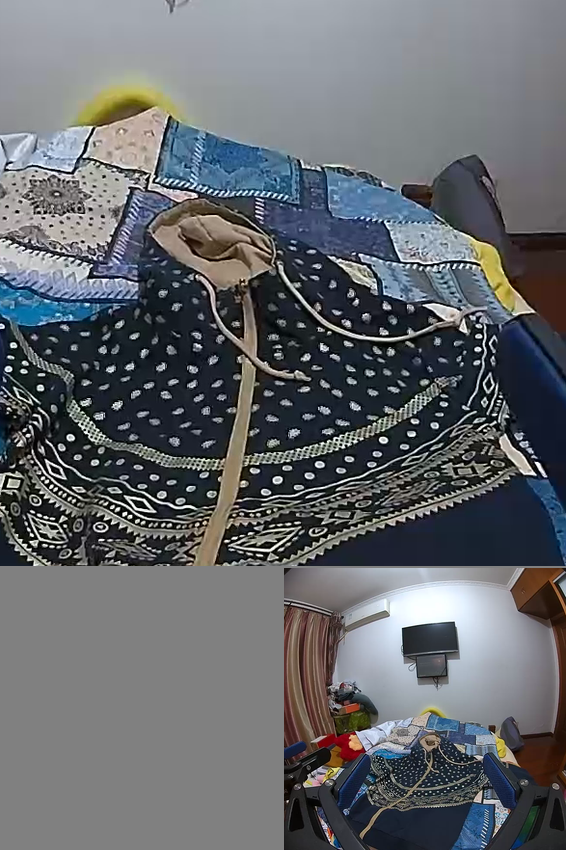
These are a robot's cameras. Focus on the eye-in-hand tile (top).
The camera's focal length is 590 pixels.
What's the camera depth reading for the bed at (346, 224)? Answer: 0.943 metres.
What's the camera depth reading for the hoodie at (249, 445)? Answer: 0.513 metres.
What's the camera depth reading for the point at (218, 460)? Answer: 0.498 metres.
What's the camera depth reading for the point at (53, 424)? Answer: 0.540 metres.
